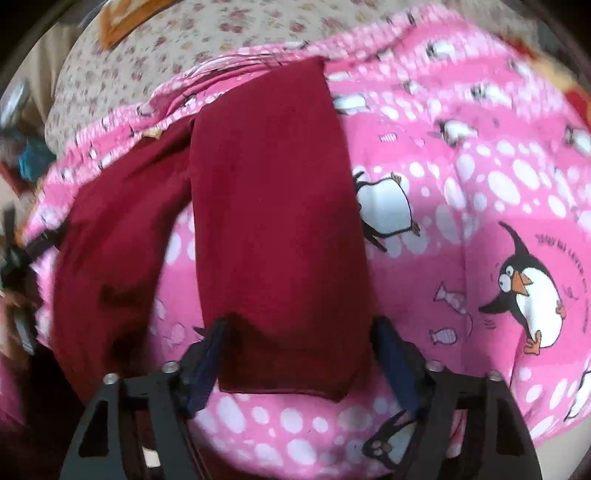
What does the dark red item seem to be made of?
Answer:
It seems to be made of soft fabric.
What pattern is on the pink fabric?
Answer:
Penguins, fish and white spots.
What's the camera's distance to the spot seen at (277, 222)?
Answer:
It's 12 cm away.
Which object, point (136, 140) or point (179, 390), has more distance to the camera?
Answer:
Probably point (136, 140).
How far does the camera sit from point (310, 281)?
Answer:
I'd estimate 11 cm.
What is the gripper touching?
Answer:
The gripper seems to be touching the dark red cloth.
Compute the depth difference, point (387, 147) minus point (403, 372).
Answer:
About 7 cm.
